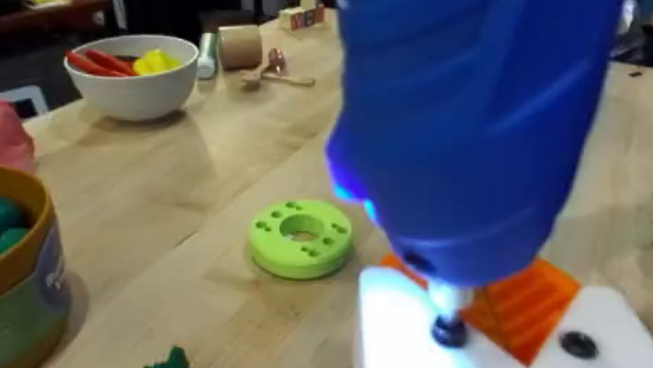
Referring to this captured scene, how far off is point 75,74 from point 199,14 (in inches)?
66.64

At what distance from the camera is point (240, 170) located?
1.754ft

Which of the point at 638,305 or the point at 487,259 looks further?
the point at 638,305

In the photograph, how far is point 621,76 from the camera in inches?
31.41

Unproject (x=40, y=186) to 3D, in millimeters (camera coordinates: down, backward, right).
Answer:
(2, -338, -189)

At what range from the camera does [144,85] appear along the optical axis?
0.558 meters

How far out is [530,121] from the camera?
3.73 inches

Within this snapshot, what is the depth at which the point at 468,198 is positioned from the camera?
0.344 feet

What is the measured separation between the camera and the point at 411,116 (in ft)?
0.325

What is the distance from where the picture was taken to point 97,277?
0.398 m

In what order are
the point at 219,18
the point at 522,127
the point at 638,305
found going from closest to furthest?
the point at 522,127 → the point at 638,305 → the point at 219,18

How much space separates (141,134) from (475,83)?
56.2 centimetres

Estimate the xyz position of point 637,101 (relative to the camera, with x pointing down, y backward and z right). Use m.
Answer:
(-0.117, -0.715, 0.443)

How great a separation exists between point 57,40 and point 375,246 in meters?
3.624

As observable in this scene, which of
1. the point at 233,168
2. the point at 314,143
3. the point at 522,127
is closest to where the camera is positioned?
the point at 522,127

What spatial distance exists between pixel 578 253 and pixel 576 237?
0.023 metres

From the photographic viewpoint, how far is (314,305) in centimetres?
37.8

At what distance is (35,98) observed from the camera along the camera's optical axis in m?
1.386

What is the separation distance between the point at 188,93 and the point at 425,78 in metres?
0.568

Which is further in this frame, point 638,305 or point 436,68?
point 638,305

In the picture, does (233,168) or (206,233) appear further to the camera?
(233,168)

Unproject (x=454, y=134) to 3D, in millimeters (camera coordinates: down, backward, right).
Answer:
(-9, -97, 25)

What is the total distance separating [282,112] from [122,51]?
22.1 cm
